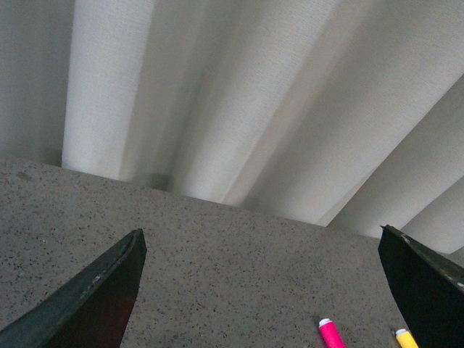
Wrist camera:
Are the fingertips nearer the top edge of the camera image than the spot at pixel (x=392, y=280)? Yes
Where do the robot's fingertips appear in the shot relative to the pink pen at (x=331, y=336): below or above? Above
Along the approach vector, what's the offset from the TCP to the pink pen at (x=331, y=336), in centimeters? About 9.6 centimeters
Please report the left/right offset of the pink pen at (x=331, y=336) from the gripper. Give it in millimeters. 94 millimeters to the right
